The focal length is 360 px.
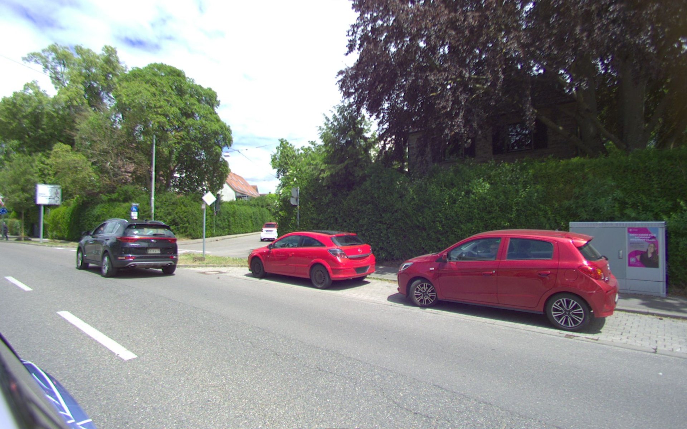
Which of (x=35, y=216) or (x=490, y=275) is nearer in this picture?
(x=490, y=275)

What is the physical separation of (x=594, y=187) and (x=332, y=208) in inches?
338

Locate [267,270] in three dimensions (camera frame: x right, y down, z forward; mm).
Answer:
(-2008, 1576, 10151)

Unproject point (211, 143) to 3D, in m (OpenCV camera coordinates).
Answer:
(-11.32, -6.07, 31.88)

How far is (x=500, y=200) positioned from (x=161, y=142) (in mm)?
28950

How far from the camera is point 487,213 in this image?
34.2ft

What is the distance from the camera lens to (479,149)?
19227mm

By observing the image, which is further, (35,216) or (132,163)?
(35,216)

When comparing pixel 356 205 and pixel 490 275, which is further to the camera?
pixel 356 205

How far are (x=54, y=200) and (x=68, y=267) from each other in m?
20.6

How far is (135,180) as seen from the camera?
36486 mm

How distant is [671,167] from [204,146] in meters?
31.1

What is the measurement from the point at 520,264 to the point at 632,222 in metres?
3.95

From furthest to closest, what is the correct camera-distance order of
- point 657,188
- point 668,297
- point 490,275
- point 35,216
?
point 35,216
point 657,188
point 668,297
point 490,275

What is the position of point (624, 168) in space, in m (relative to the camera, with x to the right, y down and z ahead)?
(6.98, -1.07, 8.71)

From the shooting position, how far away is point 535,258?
21.2 ft

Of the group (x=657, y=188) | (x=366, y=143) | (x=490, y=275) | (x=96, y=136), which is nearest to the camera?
(x=490, y=275)

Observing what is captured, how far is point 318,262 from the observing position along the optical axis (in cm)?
882

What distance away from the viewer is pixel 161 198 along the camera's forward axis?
3064cm

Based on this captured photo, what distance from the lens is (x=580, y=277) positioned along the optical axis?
5271 mm

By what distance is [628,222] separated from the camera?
7786 mm

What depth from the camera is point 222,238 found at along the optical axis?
121ft

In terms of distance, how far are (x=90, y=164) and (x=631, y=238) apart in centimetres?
3427
